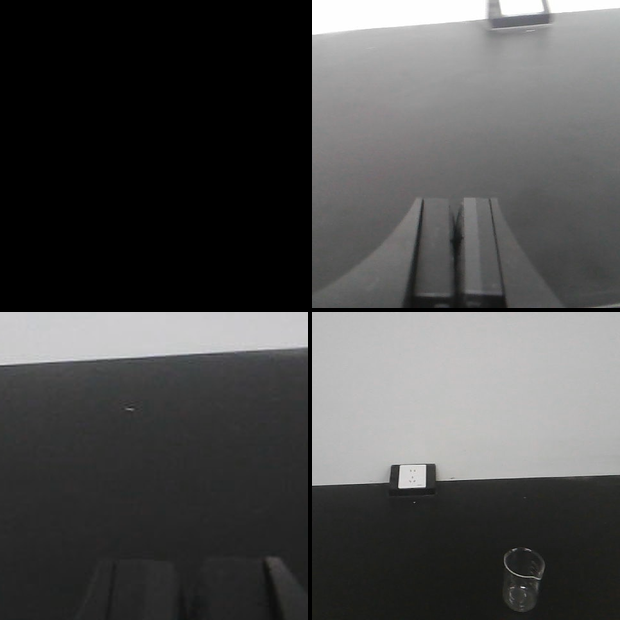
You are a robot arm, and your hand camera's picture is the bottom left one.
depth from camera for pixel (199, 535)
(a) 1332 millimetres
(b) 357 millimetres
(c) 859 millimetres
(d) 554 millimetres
d
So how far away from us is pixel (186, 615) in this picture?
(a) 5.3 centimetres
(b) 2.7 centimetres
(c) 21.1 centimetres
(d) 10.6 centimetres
d
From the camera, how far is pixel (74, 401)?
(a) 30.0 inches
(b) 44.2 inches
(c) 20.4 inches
a
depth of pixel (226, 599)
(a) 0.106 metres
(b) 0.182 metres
a
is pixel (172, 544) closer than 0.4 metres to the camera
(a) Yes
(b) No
b
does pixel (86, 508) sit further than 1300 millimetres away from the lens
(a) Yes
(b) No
b
